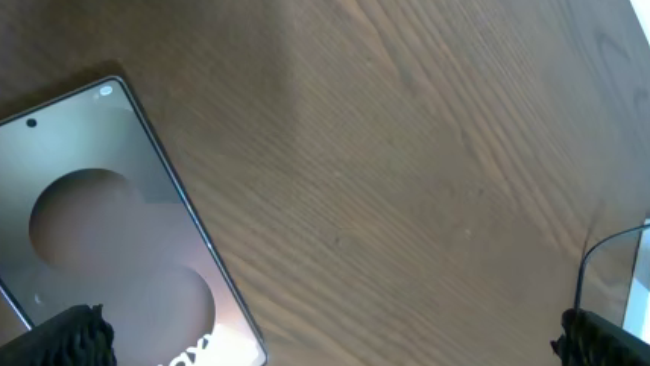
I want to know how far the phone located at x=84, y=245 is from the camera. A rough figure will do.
I'd estimate 211 mm.
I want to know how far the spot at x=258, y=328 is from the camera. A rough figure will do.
I'd estimate 269 mm.
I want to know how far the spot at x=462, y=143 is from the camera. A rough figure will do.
I'd estimate 379 mm.
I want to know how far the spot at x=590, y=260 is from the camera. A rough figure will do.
I'd estimate 540 mm.
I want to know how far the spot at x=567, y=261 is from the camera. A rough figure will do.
I'd estimate 504 mm.
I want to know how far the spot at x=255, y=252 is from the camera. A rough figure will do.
I'd estimate 267 mm.
